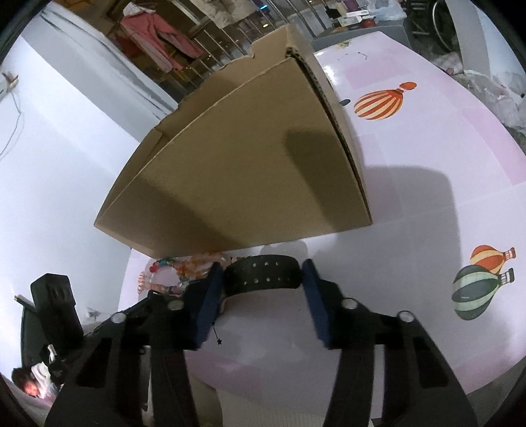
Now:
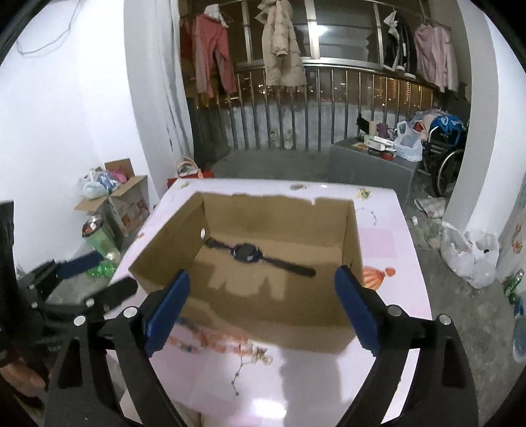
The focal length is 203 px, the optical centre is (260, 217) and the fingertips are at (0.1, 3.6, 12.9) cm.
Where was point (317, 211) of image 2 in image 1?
[261, 58]
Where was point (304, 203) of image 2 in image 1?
[241, 59]
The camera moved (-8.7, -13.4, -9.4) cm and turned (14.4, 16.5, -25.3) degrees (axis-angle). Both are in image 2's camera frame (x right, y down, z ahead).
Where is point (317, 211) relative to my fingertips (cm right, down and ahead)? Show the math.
In image 1: (261, 58)
Lens distortion: too large to triangulate
Estimated depth ≈ 35.0 cm
Right of the camera ≈ 10.1 cm
Down from the camera ≈ -1.1 cm
From the fingertips = (right, down, depth) - fingertips = (10.1, -1.1, 35.0) - (0.1, 3.6, 12.9) = (10.0, -4.7, 22.1) cm
If I closed now, would that point be between the fingertips? no
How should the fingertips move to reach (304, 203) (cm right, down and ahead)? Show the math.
In image 1: (241, 59)
Lens distortion: too large to triangulate
Estimated depth ≈ 34.9 cm
Right of the camera ≈ 7.7 cm
Down from the camera ≈ -2.5 cm
From the fingertips = (right, down, depth) - fingertips = (7.7, -2.5, 34.9) - (0.1, 3.6, 12.9) = (7.6, -6.1, 22.0) cm
If I closed now, would that point be between the fingertips? no
